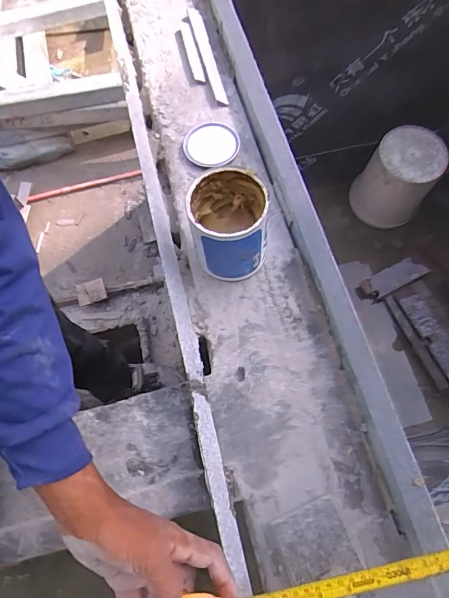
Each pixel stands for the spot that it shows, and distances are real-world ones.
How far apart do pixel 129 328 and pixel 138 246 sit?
0.648 metres

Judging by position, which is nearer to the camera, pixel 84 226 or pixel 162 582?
pixel 162 582

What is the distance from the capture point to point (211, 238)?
1.527ft

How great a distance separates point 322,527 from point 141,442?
0.229 m

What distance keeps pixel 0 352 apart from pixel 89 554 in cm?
18.7

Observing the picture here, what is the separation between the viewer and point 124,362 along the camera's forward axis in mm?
1091

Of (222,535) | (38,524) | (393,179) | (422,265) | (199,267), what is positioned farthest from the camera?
(422,265)

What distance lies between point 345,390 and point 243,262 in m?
0.210

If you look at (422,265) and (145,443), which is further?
(422,265)

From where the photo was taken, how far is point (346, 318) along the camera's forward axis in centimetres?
50.6

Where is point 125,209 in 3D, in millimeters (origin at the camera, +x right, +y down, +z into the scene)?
(-485, -441, 1940)

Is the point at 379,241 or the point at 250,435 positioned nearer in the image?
the point at 250,435

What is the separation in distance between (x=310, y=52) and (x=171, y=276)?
1060mm

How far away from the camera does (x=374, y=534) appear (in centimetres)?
45.5

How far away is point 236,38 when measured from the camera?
69.5cm

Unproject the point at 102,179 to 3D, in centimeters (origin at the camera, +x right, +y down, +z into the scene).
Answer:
(-61.6, -60.1, 198.8)

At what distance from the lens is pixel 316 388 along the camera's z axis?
0.509 metres

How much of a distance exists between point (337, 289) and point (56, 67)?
2.443 meters

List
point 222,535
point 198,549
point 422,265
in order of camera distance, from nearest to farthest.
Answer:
1. point 198,549
2. point 222,535
3. point 422,265

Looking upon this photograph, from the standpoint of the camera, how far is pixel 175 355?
1332 millimetres

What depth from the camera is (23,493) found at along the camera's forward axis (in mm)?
477

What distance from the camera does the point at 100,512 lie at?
337 mm

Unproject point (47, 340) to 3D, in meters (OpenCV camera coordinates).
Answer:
(-0.149, 0.034, 0.335)
